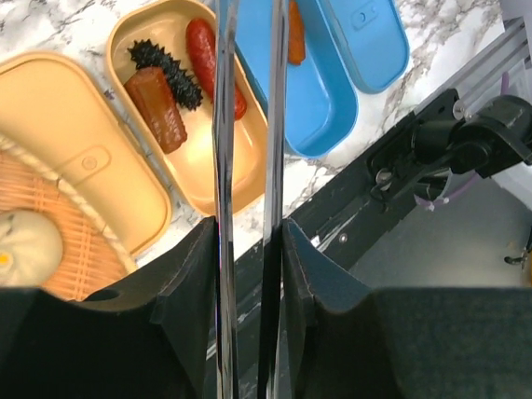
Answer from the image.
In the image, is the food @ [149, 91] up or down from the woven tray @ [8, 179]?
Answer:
up
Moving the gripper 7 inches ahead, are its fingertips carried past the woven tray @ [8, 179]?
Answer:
yes
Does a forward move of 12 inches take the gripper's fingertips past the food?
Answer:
yes
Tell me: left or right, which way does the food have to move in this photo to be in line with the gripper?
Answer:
right
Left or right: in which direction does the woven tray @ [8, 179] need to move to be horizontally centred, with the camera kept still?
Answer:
right
